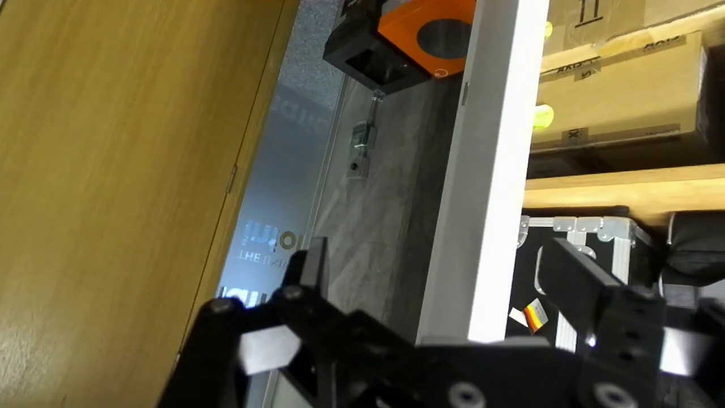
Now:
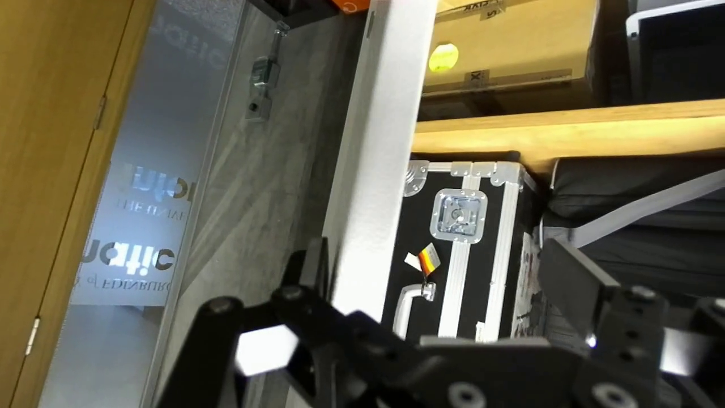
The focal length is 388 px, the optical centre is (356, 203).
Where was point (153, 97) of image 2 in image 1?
[270, 163]
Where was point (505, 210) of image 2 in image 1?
[616, 266]
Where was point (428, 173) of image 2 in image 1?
[529, 228]
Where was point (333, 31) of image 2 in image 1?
[425, 95]
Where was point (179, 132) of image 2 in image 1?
[290, 191]
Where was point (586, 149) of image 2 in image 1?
[706, 204]
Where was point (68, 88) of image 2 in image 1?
[209, 161]
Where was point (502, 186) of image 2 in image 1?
[611, 241]
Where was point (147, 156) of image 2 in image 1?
[264, 213]
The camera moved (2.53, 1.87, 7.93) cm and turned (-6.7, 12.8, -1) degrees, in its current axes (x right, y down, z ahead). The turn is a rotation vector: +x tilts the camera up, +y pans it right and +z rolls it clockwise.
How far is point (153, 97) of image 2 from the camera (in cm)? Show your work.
In image 1: (270, 163)
Lens distortion: small
With the camera's turn undone = (270, 163) rotated by (6.7, -12.8, 1) degrees = (171, 109)
Shift in x = 171 - 153 = 18 px
Pixels from centre = 171 - 356 = -185 px
Depth = (focal length × move right - pixels from centre × move ahead) / shift = (388 × 2.53 - (-185) × 7.93) / 18 = (981.64 - (-1467.05)) / 18 = 2448.69 / 18 = 136.0 cm
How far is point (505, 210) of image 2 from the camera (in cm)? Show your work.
In image 1: (616, 266)
Lens distortion: small
With the camera's turn undone = (616, 266) rotated by (6.7, -12.8, 1) degrees = (502, 219)
Shift in y = 219 - 210 = 9 px, too small to triangulate
Depth by eye ≈ 69.4 cm
